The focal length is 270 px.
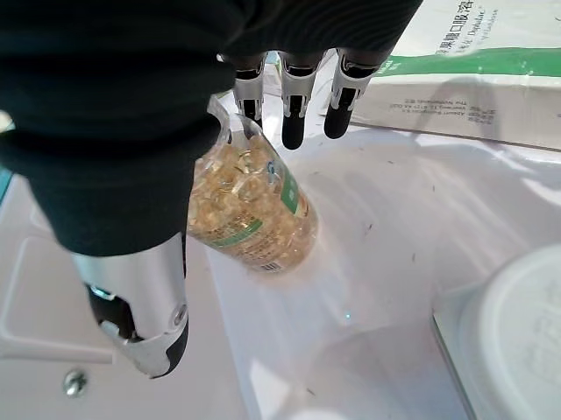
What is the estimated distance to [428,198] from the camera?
0.439 ft

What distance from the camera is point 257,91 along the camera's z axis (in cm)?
12.8

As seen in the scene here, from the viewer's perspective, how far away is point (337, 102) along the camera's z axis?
127 mm

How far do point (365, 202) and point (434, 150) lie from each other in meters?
0.046

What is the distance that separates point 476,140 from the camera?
0.137 meters

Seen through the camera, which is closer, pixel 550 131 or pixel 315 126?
pixel 550 131

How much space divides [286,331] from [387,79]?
140 millimetres

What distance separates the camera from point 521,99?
113mm

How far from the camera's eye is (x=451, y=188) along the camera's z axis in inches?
5.16

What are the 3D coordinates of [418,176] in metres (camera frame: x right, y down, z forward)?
(0.075, -0.019, 0.141)

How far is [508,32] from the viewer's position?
12.8cm

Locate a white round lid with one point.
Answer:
(518, 333)

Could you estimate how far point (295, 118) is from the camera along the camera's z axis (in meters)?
0.138

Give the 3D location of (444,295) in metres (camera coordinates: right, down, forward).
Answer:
(0.069, 0.034, 0.110)

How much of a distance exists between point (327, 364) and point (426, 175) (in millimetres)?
104

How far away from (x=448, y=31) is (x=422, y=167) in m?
0.075
